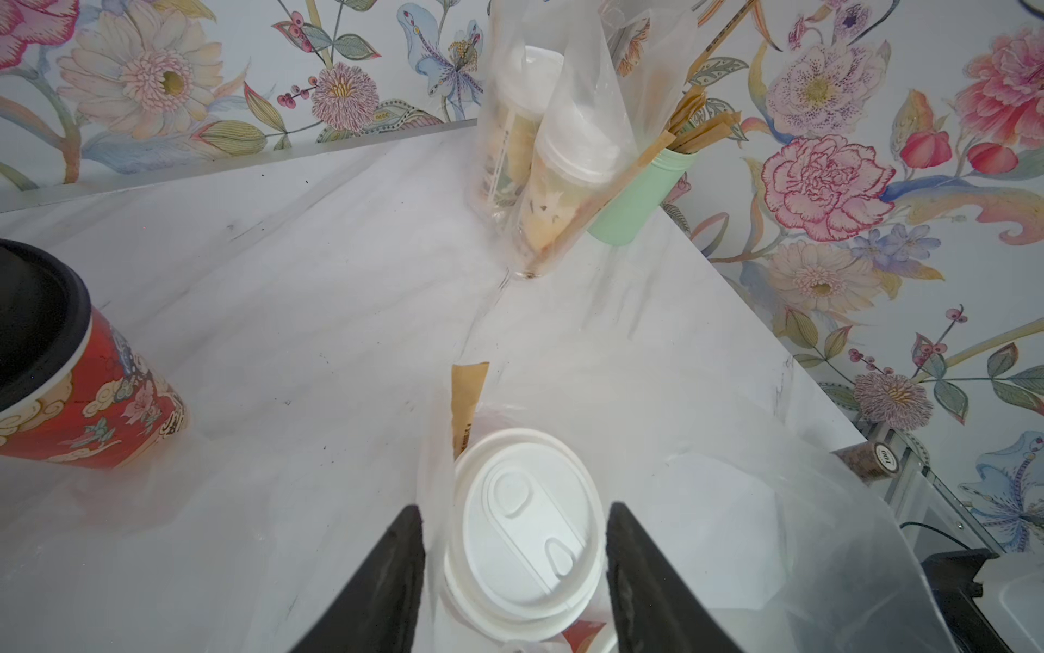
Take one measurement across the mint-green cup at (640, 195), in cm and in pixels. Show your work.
Real span: about 14.6 cm
Edges: (604, 241), (674, 152)
Span in pixels = sqrt((674 - 604)^2 + (241 - 152)^2) = 113 px
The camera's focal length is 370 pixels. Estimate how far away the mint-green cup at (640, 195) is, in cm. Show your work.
Distance = focal length * real span / span in pixels = 370 * 14.6 / 113 = 47.8 cm
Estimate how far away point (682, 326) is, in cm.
52.0
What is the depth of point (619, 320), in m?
0.490
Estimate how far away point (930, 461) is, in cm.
53.3
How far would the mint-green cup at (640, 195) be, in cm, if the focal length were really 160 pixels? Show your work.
Distance = focal length * real span / span in pixels = 160 * 14.6 / 113 = 20.7 cm
